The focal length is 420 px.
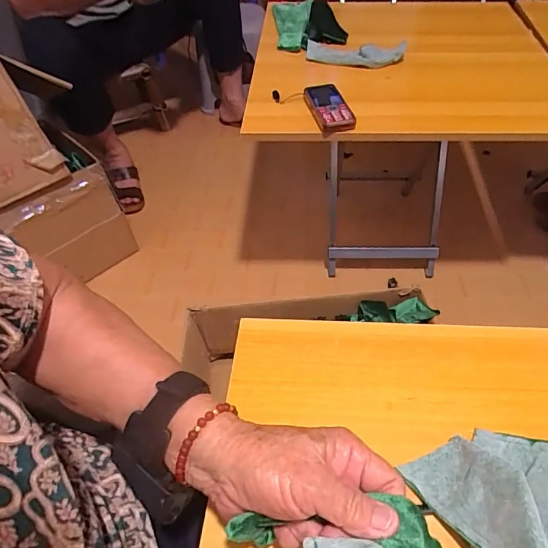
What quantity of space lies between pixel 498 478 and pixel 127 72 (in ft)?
5.605

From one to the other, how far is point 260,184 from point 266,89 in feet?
2.362

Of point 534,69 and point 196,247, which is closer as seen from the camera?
point 534,69

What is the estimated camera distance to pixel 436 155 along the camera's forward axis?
118.3 centimetres

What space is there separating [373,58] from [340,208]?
684 millimetres

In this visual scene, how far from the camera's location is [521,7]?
1.017 metres

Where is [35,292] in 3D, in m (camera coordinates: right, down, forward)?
(-0.155, 0.013, 0.294)

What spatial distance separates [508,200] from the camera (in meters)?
1.367

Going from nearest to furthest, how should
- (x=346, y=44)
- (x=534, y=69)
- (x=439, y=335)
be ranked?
(x=439, y=335)
(x=534, y=69)
(x=346, y=44)

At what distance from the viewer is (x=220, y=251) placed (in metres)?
1.390

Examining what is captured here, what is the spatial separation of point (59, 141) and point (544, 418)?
4.016ft

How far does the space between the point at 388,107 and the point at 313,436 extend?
63.2cm

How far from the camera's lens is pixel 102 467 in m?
0.413

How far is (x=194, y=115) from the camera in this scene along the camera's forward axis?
182.6cm

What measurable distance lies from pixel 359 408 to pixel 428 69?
0.753 meters

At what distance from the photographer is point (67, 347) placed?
31.4cm

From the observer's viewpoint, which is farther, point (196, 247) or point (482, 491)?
point (196, 247)

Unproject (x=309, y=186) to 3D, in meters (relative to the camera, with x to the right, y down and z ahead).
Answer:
(0.124, -0.295, 1.442)

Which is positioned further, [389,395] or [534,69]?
[534,69]

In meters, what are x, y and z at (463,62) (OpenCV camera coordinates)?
(0.382, -0.425, 0.831)

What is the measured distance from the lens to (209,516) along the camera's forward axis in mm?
336

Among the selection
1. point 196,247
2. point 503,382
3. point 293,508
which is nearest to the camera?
point 293,508

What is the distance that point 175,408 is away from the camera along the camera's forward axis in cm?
29.3
